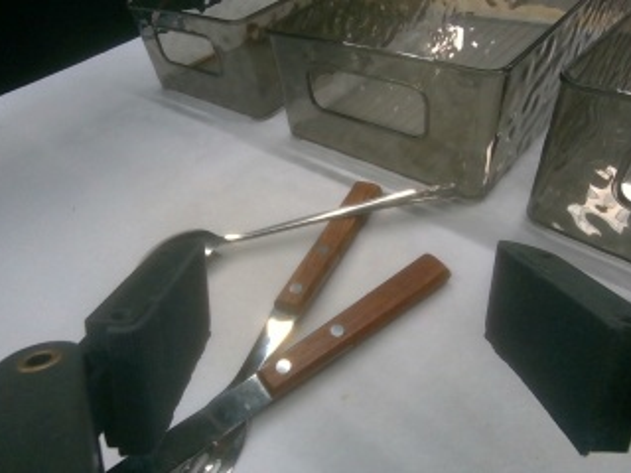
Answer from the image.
Query: Depth reading at pixel <243, 276>?
Result: 22.7 cm
Query: Which is the more faraway one, pixel <133, 156> or pixel <241, 203>?
Result: pixel <133, 156>
Query: Does pixel <107, 336> appear closer to the camera than pixel <206, 73> in this picture?
Result: yes
